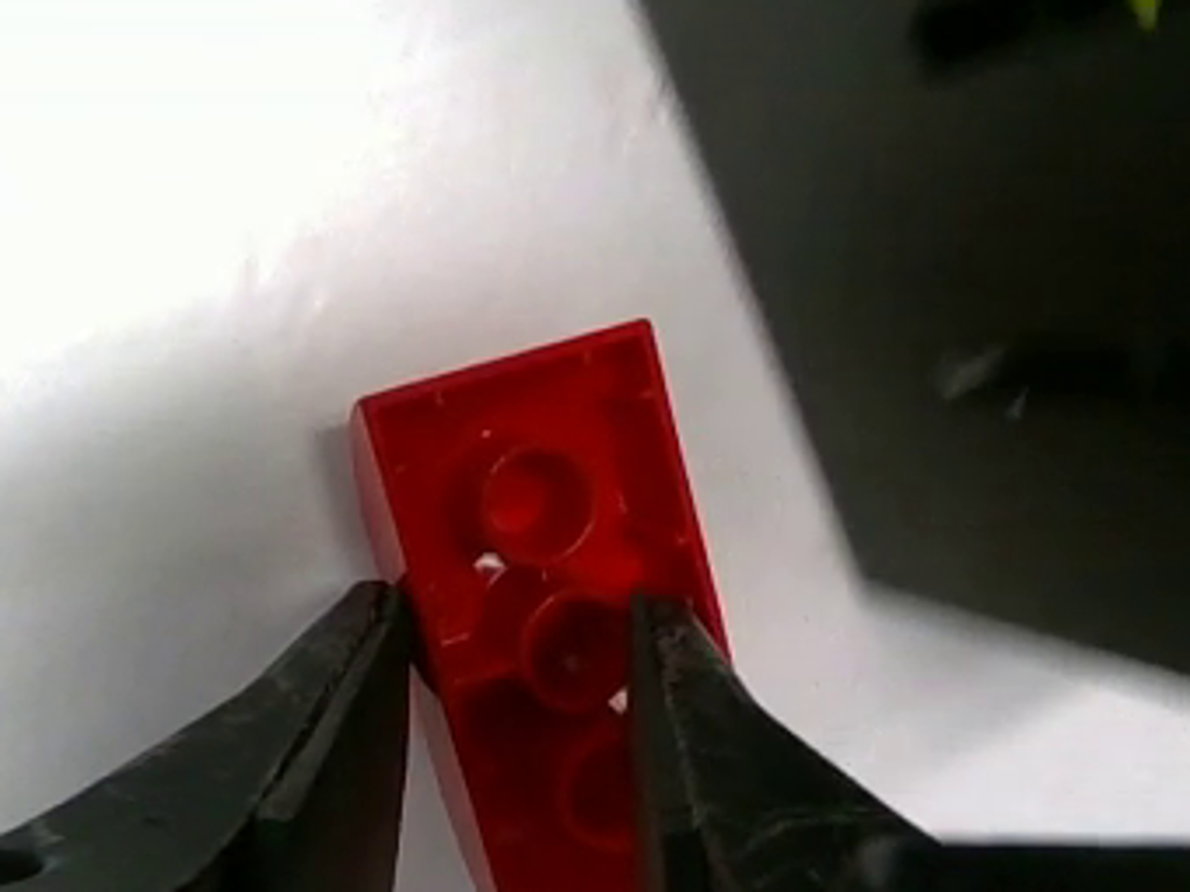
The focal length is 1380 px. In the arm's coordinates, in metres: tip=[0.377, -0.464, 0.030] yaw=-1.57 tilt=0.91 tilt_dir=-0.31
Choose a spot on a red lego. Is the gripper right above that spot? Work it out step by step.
Red lego: pixel (519, 480)
Spot straight below the gripper: (519, 622)
Error right in the image ≈ -0.003 m
Error up in the image ≈ 0.016 m
Image right, in the arm's axes = (cos(yaw), sin(yaw)) = (cos(-1.57), sin(-1.57)) = (0.001, -1.000)
Image up, in the arm's axes = (-sin(yaw), cos(yaw)) = (1.000, 0.001)
Move = error right · image right + error up · image up = -0.003 · (0.001, -1.000) + 0.016 · (1.000, 0.001) = (0.016, 0.003) m
Target = tip + move = (0.377, -0.464) + (0.016, 0.003) = (0.393, -0.461) m
Length of the move = √(0.016² + 0.003²) = 0.016 m
Lined up (within 0.02 m)? 0.016 < 0.02, so yes
